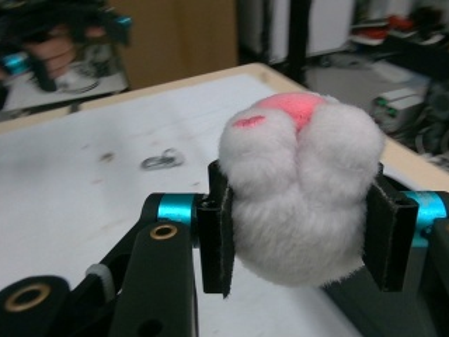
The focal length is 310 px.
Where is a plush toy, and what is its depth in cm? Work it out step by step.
Pixel: (300, 143)
Endpoints: (225, 175), (363, 201)
Apparent size = √((363 - 225)² + (201 - 175)²) = 140 px
Actual size ≈ 3.7 cm
Distance = focal length · actual size / apparent size = 310 · 3.7 / 140 = 8.2 cm
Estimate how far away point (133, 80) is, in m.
1.920
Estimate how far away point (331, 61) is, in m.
2.560
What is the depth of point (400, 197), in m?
0.074
